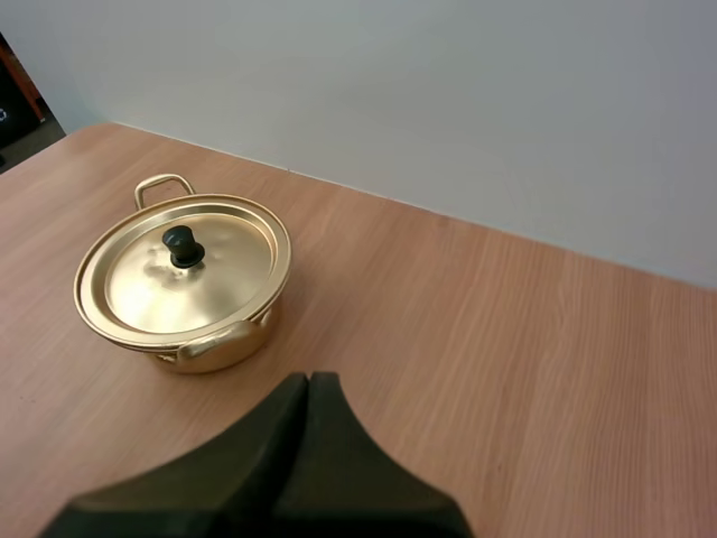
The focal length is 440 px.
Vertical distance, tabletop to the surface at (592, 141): 12.5 cm
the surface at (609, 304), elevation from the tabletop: 0.0 cm
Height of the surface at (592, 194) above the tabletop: 7.2 cm
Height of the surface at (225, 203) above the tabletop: 7.3 cm
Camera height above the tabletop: 32.6 cm
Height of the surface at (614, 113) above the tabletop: 15.2 cm
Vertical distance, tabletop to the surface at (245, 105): 8.2 cm
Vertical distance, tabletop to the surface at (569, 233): 2.1 cm
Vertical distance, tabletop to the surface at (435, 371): 0.0 cm
